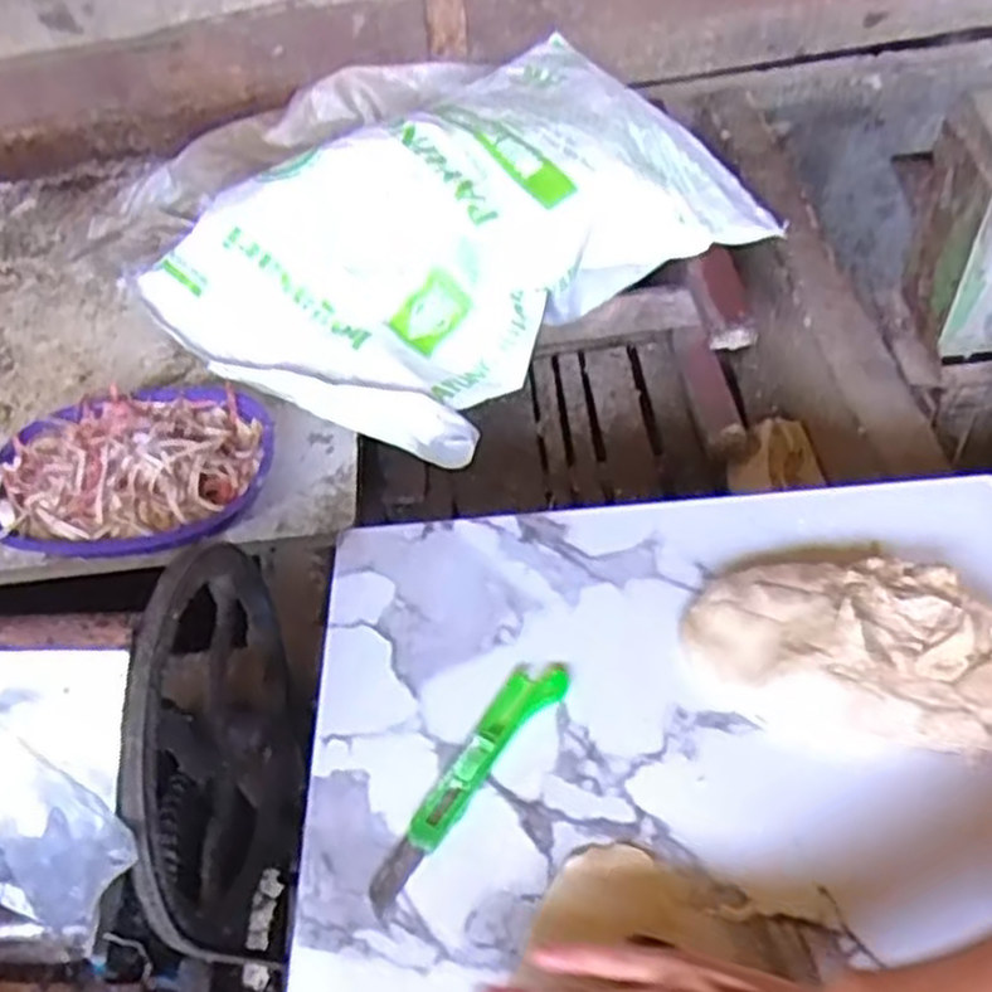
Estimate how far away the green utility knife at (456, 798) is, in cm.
60.6
